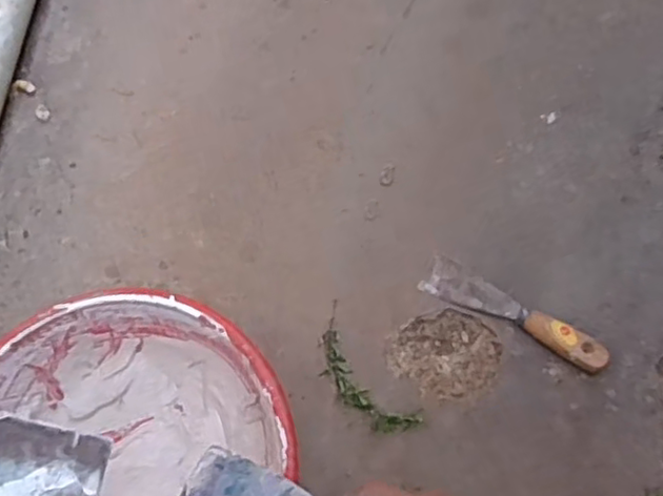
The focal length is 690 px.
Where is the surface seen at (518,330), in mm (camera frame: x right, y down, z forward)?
(162, 72, 599)

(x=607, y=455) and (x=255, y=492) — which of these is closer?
(x=255, y=492)

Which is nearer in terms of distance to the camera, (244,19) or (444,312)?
(444,312)

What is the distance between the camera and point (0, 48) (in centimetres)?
65.1

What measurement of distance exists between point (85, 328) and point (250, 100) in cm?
27.5

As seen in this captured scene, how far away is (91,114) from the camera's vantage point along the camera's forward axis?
0.68 m

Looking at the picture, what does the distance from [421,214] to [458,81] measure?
0.15 m

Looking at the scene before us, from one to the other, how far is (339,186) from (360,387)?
0.19 meters

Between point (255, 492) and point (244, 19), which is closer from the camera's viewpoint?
point (255, 492)

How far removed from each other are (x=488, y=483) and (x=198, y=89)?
45.7 centimetres

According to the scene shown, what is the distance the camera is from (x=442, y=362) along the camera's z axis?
60.4 cm

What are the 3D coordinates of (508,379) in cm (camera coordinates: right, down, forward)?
(15.3, 11.4, 59.5)

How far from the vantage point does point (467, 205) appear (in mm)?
644

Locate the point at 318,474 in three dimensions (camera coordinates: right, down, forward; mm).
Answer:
(-11, 191, 581)

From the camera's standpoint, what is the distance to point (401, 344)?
608 millimetres

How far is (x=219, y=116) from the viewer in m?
0.68

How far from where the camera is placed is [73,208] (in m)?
0.65

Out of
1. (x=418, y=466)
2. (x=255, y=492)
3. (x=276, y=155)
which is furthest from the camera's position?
(x=276, y=155)

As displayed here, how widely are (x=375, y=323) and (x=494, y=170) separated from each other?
184 millimetres

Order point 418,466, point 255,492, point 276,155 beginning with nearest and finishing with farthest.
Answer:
point 255,492 < point 418,466 < point 276,155

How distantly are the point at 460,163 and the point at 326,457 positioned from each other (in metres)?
0.30

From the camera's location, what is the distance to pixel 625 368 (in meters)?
0.59

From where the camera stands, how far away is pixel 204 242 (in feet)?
2.11
